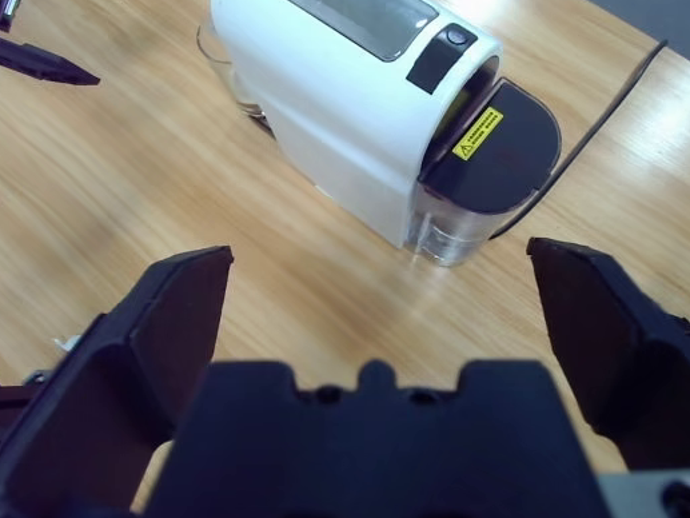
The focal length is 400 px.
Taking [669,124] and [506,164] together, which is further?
[669,124]

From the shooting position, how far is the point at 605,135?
44.7 cm

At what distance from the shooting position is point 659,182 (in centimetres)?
42.6

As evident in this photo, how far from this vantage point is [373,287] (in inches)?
16.76

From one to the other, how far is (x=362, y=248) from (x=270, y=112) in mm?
164

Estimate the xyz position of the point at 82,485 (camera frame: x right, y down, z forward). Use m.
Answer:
(-0.043, 0.037, 0.067)

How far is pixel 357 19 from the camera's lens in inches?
9.83

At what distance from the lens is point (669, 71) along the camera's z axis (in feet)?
1.51

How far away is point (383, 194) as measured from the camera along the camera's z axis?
1.066ft

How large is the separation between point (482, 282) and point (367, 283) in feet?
0.41

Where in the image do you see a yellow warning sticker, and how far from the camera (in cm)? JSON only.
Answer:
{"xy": [477, 132], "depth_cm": 27.7}

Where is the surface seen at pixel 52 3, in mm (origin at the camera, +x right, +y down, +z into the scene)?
(-403, -353, 570)

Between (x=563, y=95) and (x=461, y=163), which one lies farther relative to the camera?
(x=563, y=95)

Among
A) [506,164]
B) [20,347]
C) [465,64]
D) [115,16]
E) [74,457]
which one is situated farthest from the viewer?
[115,16]

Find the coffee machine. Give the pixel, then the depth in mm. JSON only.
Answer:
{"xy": [339, 58], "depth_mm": 253}

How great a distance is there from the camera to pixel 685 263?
1.312 feet

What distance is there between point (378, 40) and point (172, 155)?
332mm

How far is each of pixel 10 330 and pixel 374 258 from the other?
15.85 inches

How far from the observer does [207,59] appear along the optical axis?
522mm
